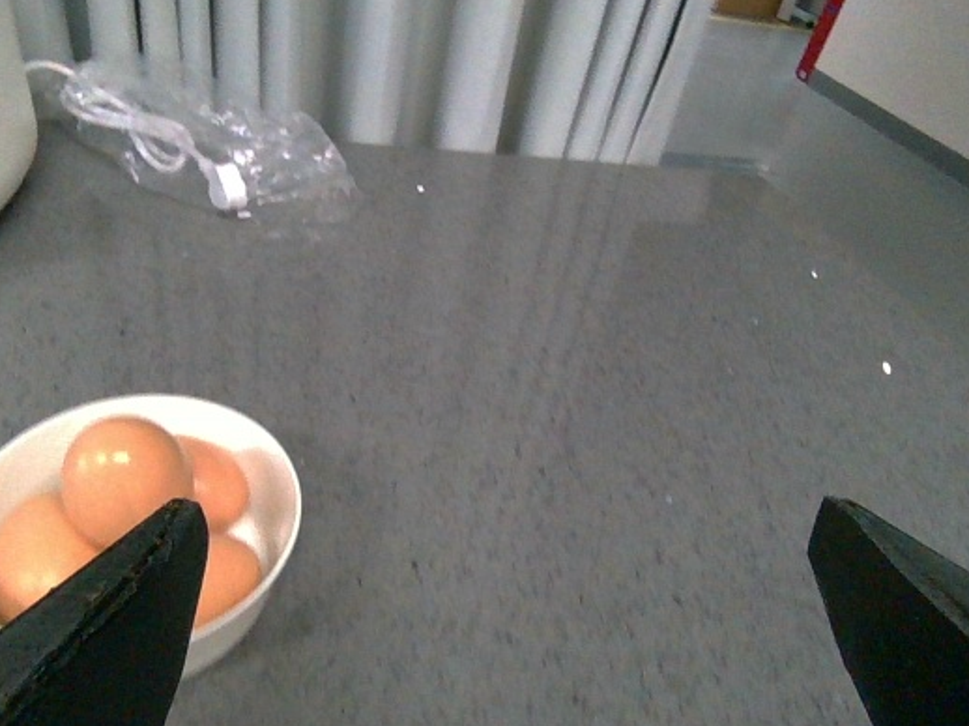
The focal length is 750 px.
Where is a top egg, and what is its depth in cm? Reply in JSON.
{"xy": [124, 470], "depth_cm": 24.5}
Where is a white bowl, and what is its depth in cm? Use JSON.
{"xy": [25, 470], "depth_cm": 28.5}
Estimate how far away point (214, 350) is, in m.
0.422
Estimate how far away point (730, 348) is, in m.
0.511
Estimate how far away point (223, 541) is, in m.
0.272
